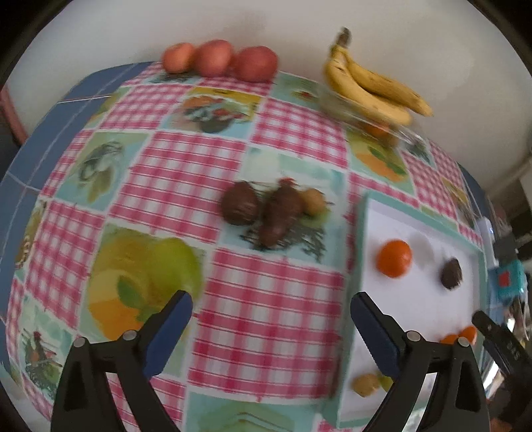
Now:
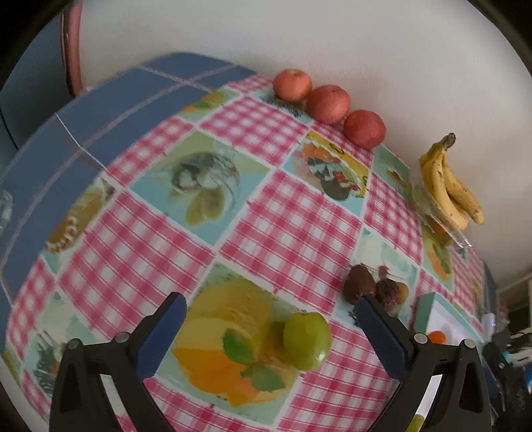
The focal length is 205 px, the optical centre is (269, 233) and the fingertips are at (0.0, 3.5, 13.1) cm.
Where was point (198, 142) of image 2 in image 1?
[96, 140]
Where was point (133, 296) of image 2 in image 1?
[62, 273]
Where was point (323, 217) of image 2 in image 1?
[201, 152]
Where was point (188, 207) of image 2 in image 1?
[89, 191]
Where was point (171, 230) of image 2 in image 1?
[79, 213]
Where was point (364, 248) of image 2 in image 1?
[252, 165]
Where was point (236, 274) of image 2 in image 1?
[120, 227]
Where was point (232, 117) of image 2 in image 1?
[122, 109]
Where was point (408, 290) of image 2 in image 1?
[323, 196]
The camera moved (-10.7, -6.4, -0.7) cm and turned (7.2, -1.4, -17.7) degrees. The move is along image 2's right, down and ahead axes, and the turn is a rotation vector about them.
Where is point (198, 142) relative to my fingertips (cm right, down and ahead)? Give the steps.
Match in image 1: (96, 140)
Lens distortion: too large to triangulate
Estimated depth ≈ 22.3 cm
Right of the camera ≈ -8.7 cm
Down from the camera ≈ -11.3 cm
From the fingertips = (right, down, depth) - fingertips = (-8.7, -11.3, 22.3) - (0.0, 3.5, 13.1) = (-8.7, -14.8, 9.2) cm
Between the fingers? no
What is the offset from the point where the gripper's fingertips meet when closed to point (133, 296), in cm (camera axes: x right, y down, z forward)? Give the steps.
Match in image 1: (62, 273)
Lens distortion: too large to triangulate
Estimated depth ≈ 13.9 cm
Right of the camera ≈ -11.5 cm
Down from the camera ≈ 5.3 cm
From the fingertips = (right, down, depth) - fingertips = (-11.5, 5.3, 13.9) - (0.0, 3.5, 13.1) = (-11.5, 1.8, 0.8) cm
Between the fingers? no
